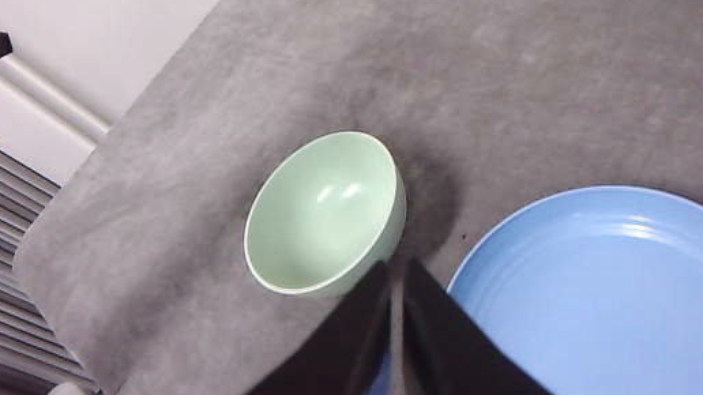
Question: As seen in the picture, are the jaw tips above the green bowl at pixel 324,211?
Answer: No.

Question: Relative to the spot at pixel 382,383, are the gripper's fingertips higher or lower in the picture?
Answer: In the picture, the gripper's fingertips appear higher than the spot at pixel 382,383.

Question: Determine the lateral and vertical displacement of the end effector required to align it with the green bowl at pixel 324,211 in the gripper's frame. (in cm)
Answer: You'd move 5.9 cm left and 18.1 cm down.

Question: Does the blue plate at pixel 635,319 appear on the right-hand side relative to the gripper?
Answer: yes

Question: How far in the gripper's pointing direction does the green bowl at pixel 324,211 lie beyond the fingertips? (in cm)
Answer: 36.0 cm in the pointing direction.

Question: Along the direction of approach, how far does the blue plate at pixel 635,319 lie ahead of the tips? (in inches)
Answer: Around 7.4 in forward.

